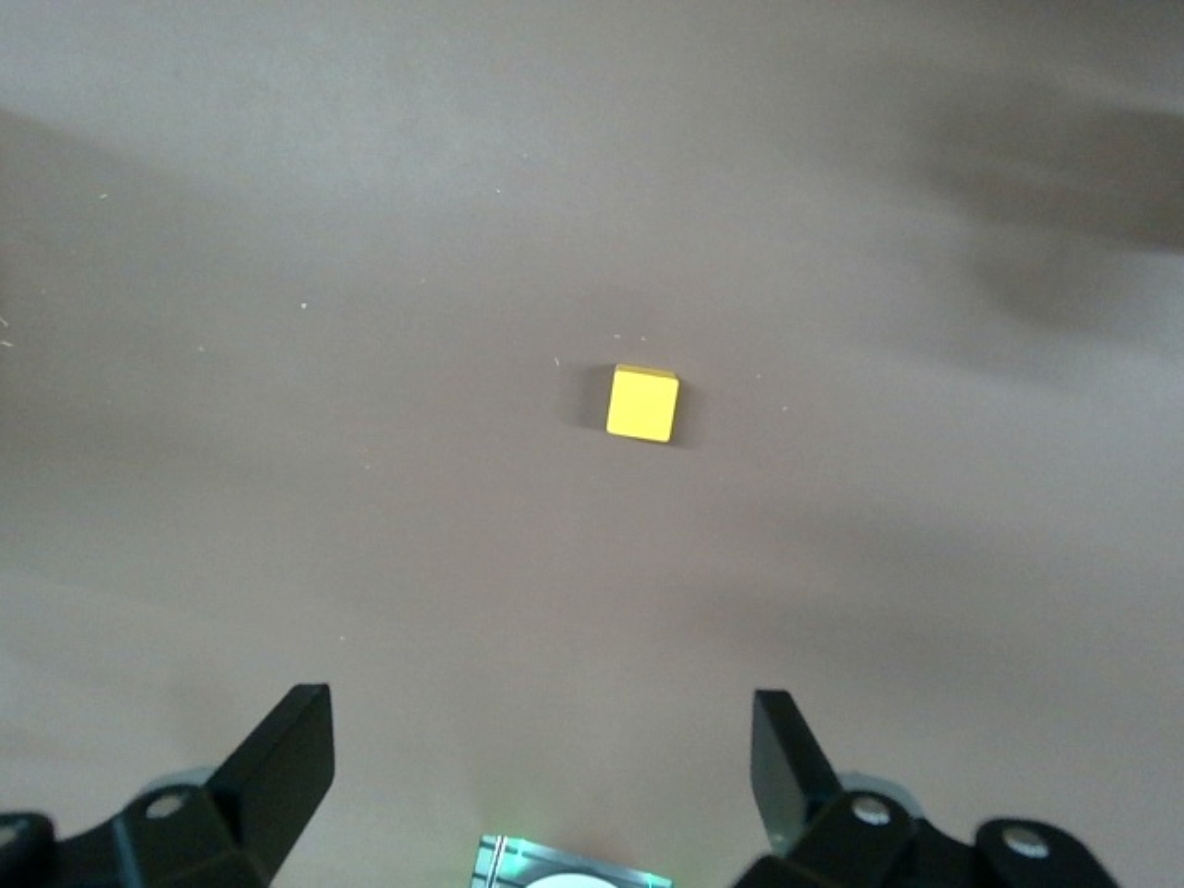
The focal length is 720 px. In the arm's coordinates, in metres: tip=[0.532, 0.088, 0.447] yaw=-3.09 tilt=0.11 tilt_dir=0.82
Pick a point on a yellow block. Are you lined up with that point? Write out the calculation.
Yellow block: at (642, 398)
Where the gripper would land: (619, 422)
Gap right in the image ~ 0.019 m
Gap up in the image ~ 0.018 m
Image right, in the arm's axes = (cos(yaw), sin(yaw)) = (cos(-3.09), sin(-3.09)) = (-0.999, -0.052)
Image up, in the arm's axes = (-sin(yaw), cos(yaw)) = (0.052, -0.999)
Move = gap right * image right + gap up * image up = 0.019 * (-0.999, -0.052) + 0.018 * (0.052, -0.999) = (-0.018, -0.019) m
Target = tip + move = (0.532, 0.088) + (-0.018, -0.019) = (0.514, 0.069) m
Length of the move = sqrt((-0.018)**2 + (-0.019)**2) = 0.026 m
Lined up (within 0.02 m)? 0.026 >= 0.02, so no
